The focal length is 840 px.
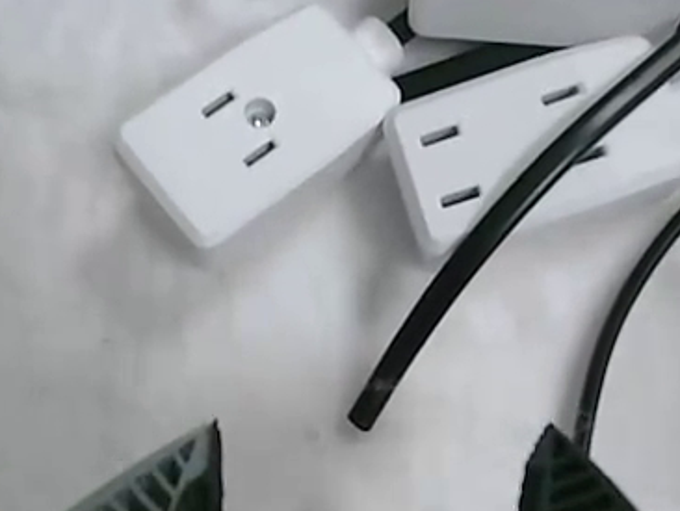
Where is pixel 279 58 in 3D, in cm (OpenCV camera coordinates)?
(-1.0, -3.2, 13.8)

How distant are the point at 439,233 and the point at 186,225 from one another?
0.039 m

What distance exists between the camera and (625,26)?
0.455 ft

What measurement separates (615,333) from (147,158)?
0.082 metres

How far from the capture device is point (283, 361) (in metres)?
0.156

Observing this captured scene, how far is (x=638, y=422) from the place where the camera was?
0.149m

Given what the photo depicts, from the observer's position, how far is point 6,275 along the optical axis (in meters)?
0.163

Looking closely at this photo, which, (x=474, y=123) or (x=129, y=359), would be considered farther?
(x=129, y=359)

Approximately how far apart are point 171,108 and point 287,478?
0.069m

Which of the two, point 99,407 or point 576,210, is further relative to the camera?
point 99,407

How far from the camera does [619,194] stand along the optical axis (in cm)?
13.3

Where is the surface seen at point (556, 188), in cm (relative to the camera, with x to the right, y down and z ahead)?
(3.3, -1.0, 13.3)

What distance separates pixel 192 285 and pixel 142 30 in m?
0.051

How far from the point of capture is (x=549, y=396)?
0.495 feet

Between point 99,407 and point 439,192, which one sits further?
point 99,407

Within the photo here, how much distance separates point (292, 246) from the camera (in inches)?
6.20

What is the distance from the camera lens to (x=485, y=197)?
0.438 feet

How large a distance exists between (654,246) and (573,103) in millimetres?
29

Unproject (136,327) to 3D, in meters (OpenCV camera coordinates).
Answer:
(-0.039, 0.014, 0.159)

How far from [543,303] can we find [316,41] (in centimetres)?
6.0

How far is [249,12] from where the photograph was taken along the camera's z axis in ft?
0.534
